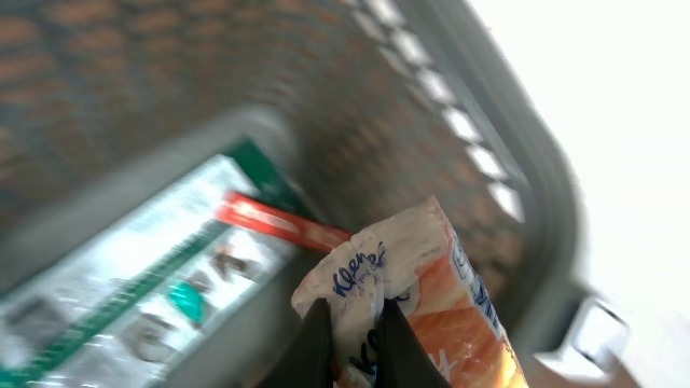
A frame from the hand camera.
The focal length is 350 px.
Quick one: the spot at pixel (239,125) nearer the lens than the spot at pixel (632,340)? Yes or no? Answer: Yes.
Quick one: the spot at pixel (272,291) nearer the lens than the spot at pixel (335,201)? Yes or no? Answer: Yes.
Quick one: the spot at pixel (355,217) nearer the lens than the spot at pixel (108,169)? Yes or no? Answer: No.
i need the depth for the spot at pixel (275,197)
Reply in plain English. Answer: I'd say 0.398 m.
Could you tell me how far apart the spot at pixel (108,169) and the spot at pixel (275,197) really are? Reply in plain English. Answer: Best guess: 0.161 m.
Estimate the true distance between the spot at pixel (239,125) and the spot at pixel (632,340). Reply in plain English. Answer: Around 0.759 m.
